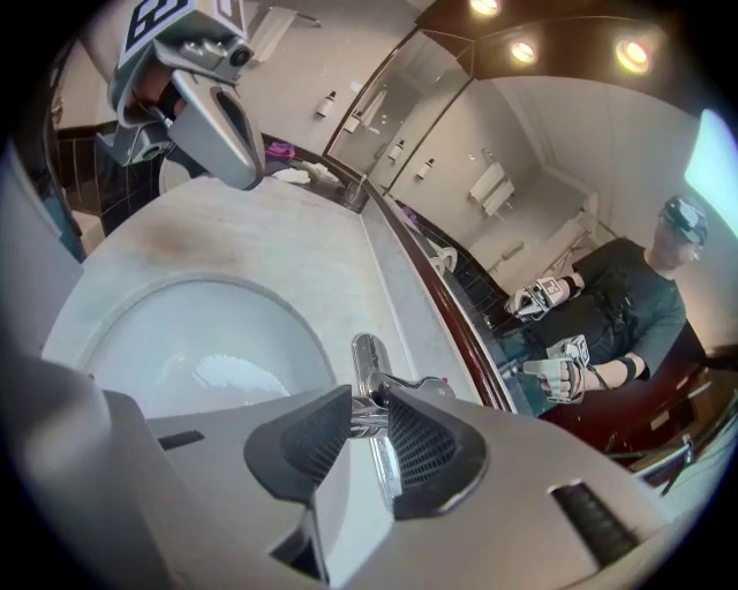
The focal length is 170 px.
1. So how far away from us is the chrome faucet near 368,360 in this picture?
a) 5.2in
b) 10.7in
b)
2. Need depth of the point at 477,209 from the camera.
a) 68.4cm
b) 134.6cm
b)
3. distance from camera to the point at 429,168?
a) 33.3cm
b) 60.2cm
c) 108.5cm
c)
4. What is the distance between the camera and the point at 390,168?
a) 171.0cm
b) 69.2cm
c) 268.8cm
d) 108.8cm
d)
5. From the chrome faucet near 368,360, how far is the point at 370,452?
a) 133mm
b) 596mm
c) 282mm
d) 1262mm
a)
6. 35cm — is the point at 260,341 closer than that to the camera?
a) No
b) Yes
b)
